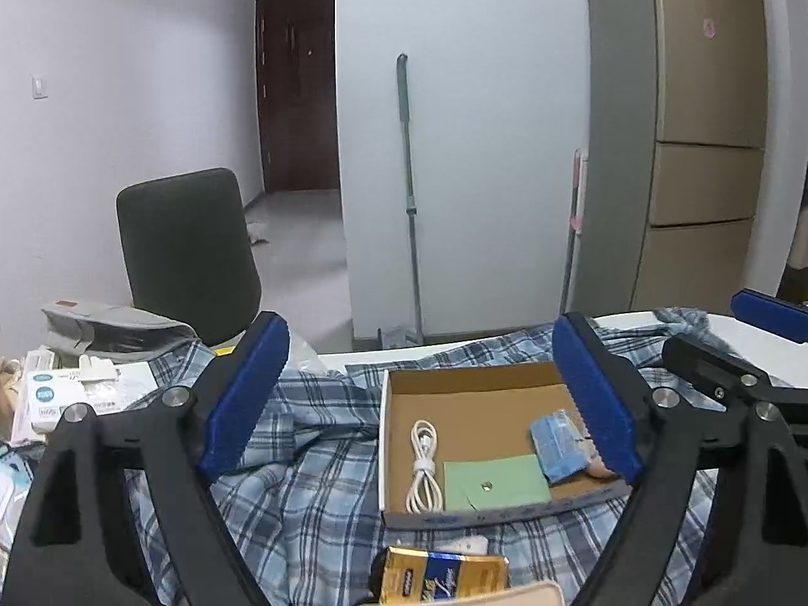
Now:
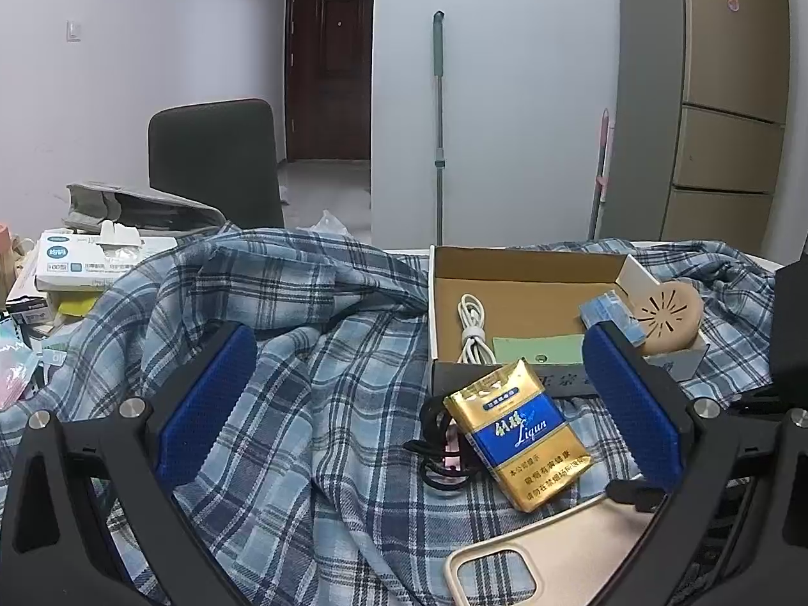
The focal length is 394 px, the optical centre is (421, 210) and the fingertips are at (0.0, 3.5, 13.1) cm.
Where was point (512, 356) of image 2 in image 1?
[458, 491]
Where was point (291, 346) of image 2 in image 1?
[261, 487]
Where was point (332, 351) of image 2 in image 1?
[299, 483]
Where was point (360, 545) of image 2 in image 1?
out of view
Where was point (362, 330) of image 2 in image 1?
[324, 461]
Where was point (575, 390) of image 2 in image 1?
[516, 517]
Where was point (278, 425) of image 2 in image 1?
[259, 558]
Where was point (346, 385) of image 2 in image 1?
[312, 519]
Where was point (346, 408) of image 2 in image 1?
[312, 540]
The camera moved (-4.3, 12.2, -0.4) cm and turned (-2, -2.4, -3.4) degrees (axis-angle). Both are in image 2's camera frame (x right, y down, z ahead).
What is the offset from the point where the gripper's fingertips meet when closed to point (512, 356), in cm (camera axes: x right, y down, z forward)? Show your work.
Same point in image 1: (458, 491)
Lens distortion: too large to triangulate
Depth by eye: about 31.3 cm
Right of the camera: about 7.8 cm
Down from the camera: about 12.5 cm
From the fingertips = (right, down, depth) - fingertips = (7.8, 12.5, 31.3) - (0.0, 3.5, 13.1) = (7.8, 9.0, 18.2) cm
Would closing now pinch that exact spot? no
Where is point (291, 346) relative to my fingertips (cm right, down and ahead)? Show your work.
Same point in image 1: (261, 487)
Lens distortion: too large to triangulate
Depth by eye: about 28.5 cm
Right of the camera: about -10.2 cm
Down from the camera: about 10.7 cm
From the fingertips = (right, down, depth) - fingertips = (-10.2, 10.7, 28.5) - (0.0, 3.5, 13.1) = (-10.2, 7.2, 15.4) cm
Would closing now pinch that exact spot? no
